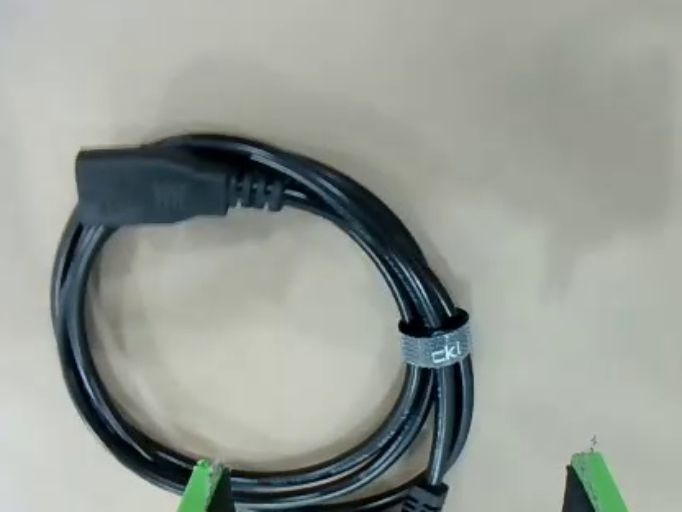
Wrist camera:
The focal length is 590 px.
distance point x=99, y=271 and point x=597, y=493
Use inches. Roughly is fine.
Roughly 7 inches.
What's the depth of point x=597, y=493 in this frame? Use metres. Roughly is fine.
The camera is 0.11 metres from point x=597, y=493.
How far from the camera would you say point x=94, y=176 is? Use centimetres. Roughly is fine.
About 16 centimetres from the camera.
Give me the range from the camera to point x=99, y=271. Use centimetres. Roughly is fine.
It's about 20 centimetres away.
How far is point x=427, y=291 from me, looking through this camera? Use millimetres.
Roughly 179 millimetres.
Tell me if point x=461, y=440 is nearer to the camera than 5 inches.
No.
